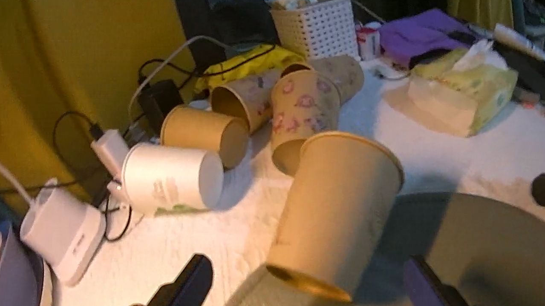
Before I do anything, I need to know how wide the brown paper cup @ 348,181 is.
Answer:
Around 5.6 centimeters.
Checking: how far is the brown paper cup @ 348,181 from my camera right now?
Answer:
Around 13.5 centimeters.
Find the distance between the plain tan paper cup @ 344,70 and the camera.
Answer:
Around 26.4 centimeters.
